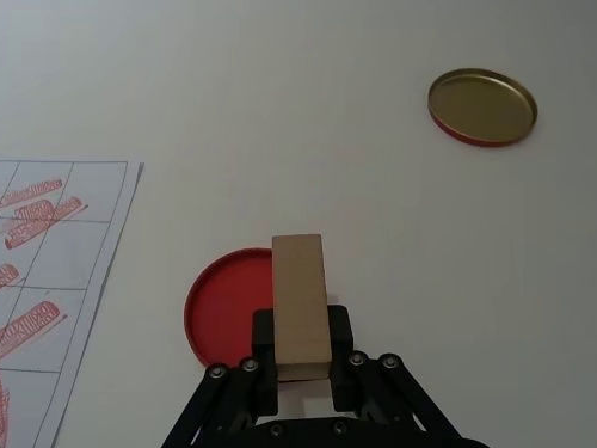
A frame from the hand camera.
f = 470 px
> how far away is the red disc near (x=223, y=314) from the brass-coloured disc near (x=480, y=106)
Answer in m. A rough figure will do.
Just about 0.21 m.
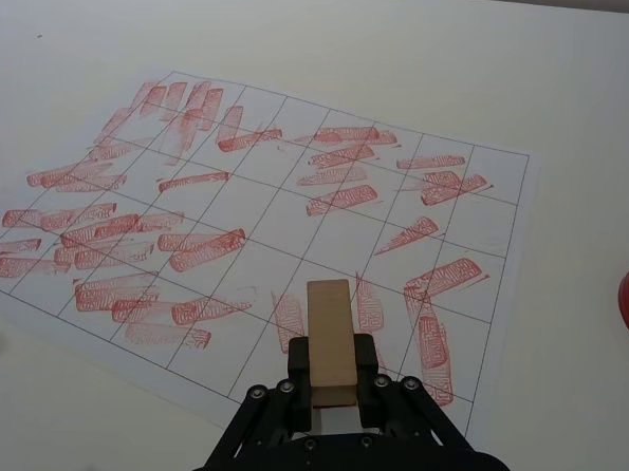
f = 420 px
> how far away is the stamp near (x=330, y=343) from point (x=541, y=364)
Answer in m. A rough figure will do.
Just about 0.10 m.
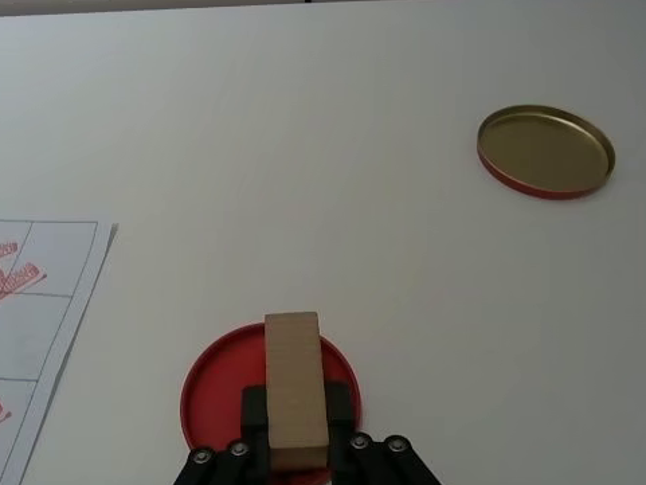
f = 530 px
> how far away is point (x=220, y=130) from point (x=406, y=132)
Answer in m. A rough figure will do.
Just about 0.10 m.
